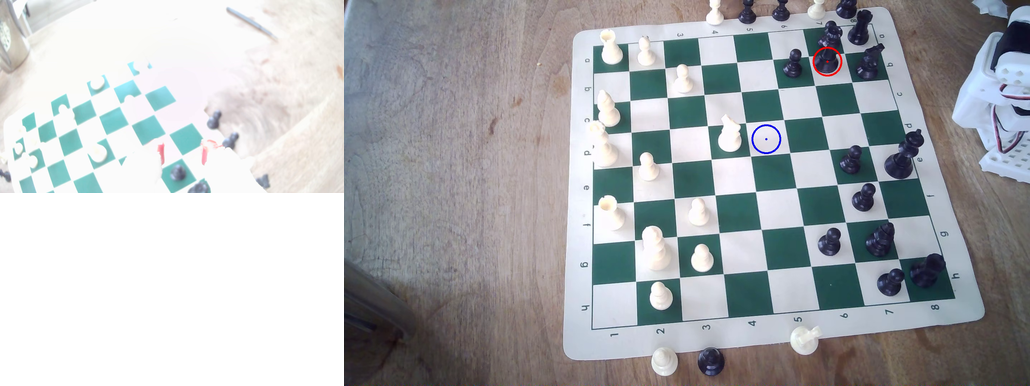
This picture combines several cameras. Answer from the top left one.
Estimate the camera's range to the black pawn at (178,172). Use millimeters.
It's roughly 238 mm from the lens.

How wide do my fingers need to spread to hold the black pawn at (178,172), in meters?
About 0.018 m.

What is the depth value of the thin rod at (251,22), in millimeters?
I'd say 374 mm.

